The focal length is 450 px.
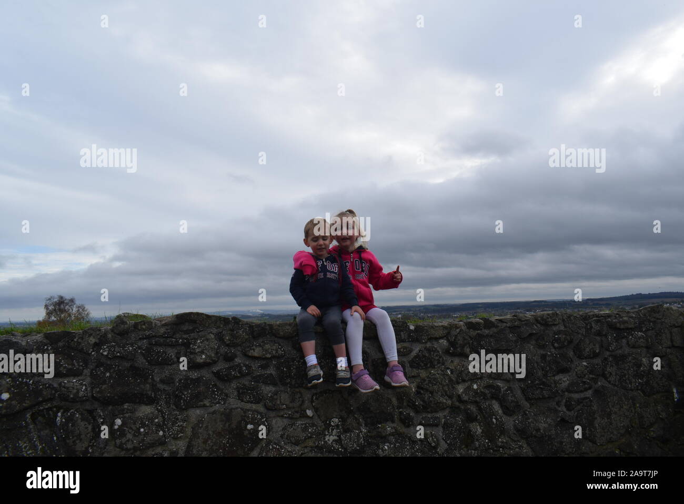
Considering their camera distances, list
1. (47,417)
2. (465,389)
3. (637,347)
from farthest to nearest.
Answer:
(637,347) → (465,389) → (47,417)

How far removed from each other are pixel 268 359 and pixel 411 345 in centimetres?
130

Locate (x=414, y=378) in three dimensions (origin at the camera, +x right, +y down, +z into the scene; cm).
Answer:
(64, 112, 401)

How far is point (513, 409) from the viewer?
426 centimetres

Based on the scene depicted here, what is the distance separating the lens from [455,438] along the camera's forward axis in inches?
157

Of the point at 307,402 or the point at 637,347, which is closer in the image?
the point at 307,402

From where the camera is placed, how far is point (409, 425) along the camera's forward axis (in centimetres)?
388

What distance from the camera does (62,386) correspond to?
10.9 ft

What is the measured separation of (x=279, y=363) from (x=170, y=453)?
104 centimetres

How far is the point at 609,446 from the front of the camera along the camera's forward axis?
178 inches

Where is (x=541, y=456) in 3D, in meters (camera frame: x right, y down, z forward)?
(1.88, 1.93, 4.27)

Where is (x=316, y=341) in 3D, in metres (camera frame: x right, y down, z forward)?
(-0.21, 0.75, 3.79)

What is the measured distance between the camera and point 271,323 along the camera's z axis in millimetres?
3867

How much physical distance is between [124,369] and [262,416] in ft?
3.67

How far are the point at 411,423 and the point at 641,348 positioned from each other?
9.38 feet

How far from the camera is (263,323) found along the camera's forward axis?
12.5 feet

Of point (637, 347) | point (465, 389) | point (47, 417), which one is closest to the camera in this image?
point (47, 417)

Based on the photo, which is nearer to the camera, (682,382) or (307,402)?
(307,402)

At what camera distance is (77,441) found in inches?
129

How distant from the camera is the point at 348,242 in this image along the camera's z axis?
4262 millimetres

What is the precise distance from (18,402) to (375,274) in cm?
301

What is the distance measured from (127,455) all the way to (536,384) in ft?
12.0
